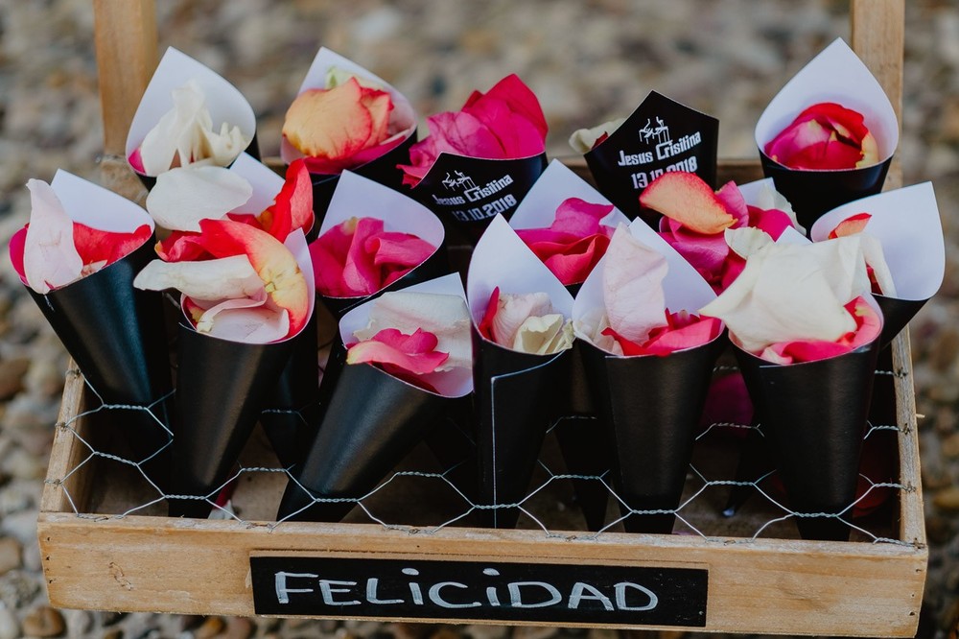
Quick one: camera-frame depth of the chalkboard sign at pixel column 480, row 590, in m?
Approx. 0.784 meters
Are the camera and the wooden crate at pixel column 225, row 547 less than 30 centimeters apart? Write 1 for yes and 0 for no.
0
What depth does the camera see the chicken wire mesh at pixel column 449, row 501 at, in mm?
Approx. 860 millimeters
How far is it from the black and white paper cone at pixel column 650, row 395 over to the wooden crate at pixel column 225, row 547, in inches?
Approx. 8.0 inches
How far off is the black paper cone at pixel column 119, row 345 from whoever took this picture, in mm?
Approx. 805 millimeters
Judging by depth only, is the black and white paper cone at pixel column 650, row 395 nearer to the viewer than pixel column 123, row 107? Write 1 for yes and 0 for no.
1
